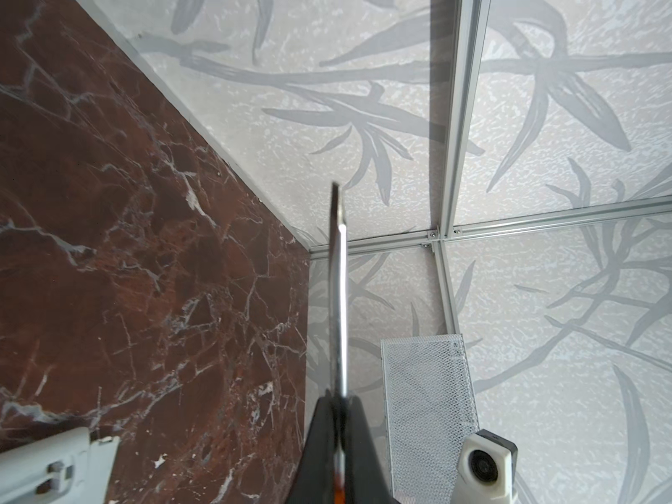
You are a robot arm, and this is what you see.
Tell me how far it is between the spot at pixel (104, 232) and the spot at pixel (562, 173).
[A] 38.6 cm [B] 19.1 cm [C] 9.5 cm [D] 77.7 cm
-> D
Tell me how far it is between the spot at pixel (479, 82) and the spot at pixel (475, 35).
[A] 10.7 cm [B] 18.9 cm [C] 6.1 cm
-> A
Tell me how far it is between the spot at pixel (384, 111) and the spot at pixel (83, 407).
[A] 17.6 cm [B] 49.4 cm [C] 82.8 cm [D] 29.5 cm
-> B
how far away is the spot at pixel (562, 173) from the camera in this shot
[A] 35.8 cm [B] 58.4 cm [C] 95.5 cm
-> B
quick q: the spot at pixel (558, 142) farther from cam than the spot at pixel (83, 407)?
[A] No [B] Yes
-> B
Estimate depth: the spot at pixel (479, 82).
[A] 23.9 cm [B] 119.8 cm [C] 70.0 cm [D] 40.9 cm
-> D
